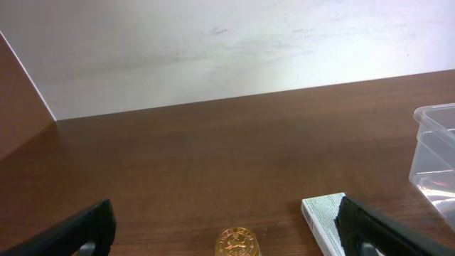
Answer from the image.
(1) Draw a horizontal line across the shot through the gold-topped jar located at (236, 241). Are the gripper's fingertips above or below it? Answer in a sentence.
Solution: The gripper's fingertips appear above the gold-topped jar located at (236, 241) in the shot.
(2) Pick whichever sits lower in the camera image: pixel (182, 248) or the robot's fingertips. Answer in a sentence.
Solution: Pixel (182, 248) is lower in the camera image.
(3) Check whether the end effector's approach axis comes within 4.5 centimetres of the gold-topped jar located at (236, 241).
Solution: No.
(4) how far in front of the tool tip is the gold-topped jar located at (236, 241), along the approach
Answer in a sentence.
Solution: Counting only the direction the gripper points, the gold-topped jar located at (236, 241) is ahead of the jaw tips by 70 millimetres.
